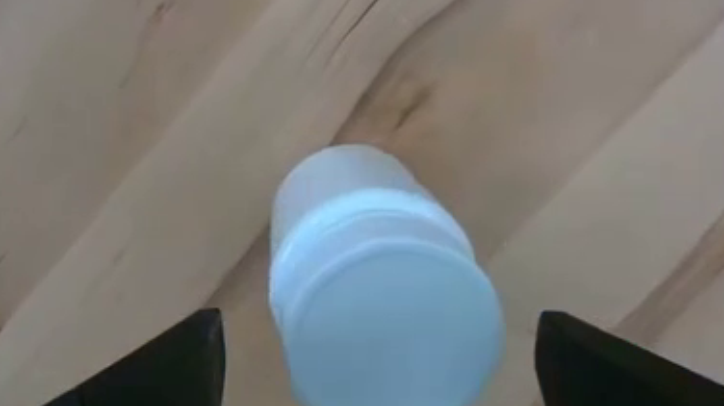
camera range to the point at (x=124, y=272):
0.171 m
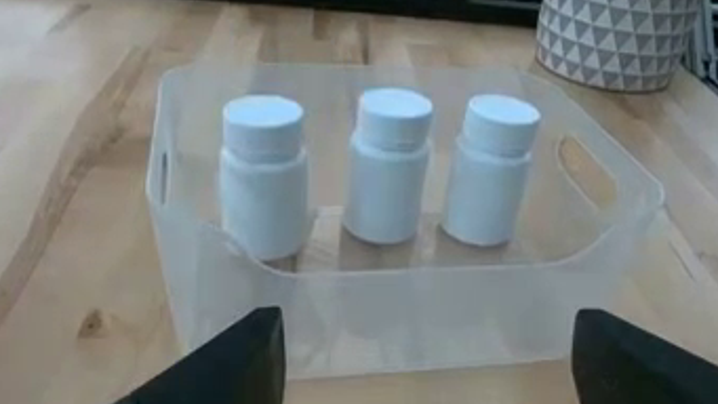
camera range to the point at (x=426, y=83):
0.373 m
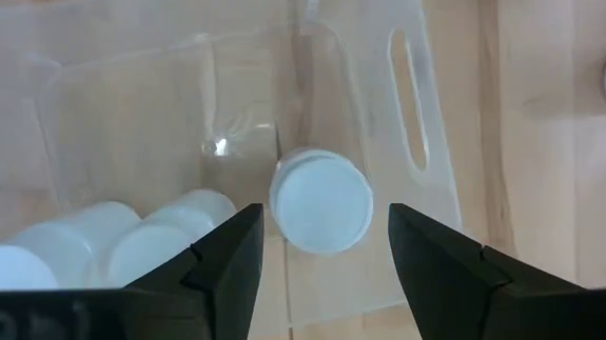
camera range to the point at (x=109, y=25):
0.189 m
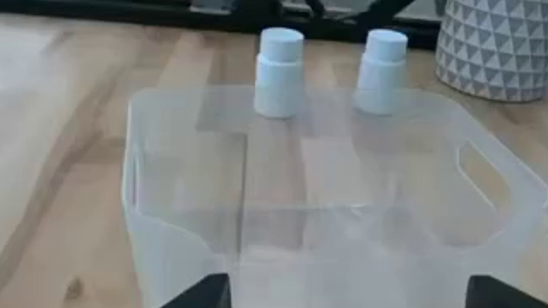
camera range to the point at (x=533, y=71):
0.568 m
